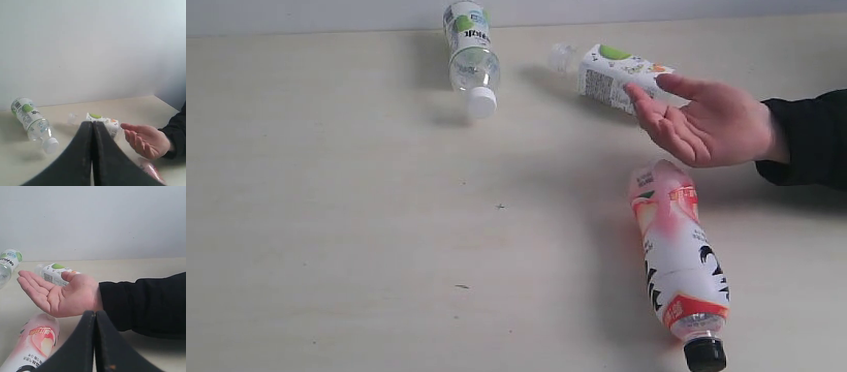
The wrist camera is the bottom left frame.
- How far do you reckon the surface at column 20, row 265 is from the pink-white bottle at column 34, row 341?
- Just about 45.4 centimetres.
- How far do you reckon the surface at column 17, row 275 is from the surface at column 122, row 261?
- Just about 36.1 centimetres.
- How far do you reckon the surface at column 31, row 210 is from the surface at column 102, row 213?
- Just about 22.8 centimetres.
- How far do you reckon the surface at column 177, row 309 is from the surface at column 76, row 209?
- Just about 45.6 centimetres.
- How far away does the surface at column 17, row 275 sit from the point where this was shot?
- Depth: 63.2 centimetres.
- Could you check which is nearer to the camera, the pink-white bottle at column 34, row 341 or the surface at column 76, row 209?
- The pink-white bottle at column 34, row 341, it seems.
